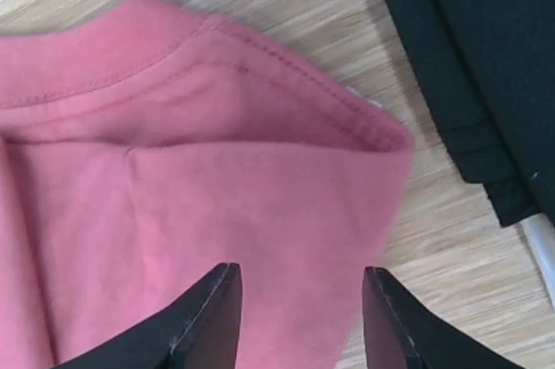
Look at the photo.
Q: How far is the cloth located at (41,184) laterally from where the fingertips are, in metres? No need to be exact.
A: The off-center distance of the cloth located at (41,184) from the gripper centerline is 0.08 metres to the left.
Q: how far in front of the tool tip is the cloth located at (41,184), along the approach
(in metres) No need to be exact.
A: Along where the gripper points, the separation between its tips and the cloth located at (41,184) is 0.04 metres.
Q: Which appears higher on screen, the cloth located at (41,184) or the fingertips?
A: The cloth located at (41,184) is higher in the photo.
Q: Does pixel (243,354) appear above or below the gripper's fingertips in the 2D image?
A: In the 2D image, pixel (243,354) is below the gripper's fingertips.
